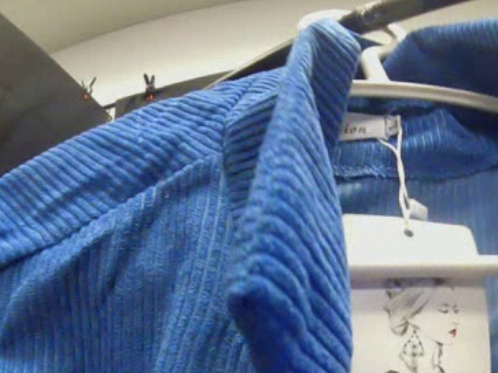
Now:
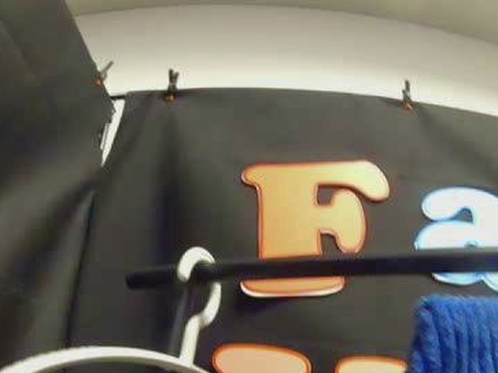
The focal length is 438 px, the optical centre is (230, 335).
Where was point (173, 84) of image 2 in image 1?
[151, 85]
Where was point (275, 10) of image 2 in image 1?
[255, 2]
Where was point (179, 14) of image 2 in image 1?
[172, 23]
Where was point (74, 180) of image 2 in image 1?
hidden
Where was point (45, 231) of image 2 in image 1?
hidden
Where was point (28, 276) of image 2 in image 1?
hidden
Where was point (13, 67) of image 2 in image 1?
out of view
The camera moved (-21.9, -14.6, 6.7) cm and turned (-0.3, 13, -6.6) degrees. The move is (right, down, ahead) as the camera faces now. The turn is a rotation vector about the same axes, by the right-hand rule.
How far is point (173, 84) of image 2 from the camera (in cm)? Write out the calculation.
Match in image 1: (151, 85)
Lens distortion: too large to triangulate
Depth by eye ≈ 91.9 cm
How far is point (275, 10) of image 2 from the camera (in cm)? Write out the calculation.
Match in image 1: (255, 2)
Lens distortion: too large to triangulate
Depth by eye ≈ 148.2 cm
